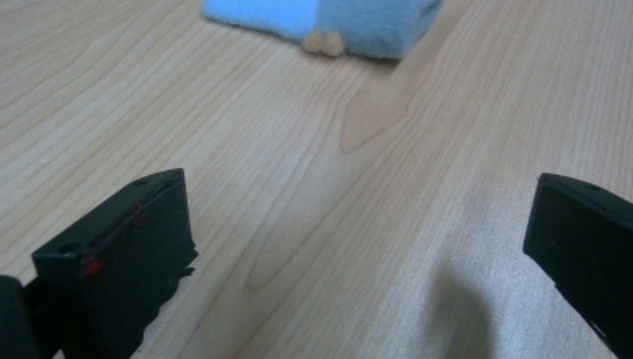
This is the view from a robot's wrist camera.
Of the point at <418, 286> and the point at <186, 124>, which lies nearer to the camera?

point at <418, 286>

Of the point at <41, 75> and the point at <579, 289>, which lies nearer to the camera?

point at <579, 289>

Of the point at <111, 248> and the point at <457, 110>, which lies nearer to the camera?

point at <111, 248>

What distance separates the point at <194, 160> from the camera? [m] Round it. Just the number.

0.13

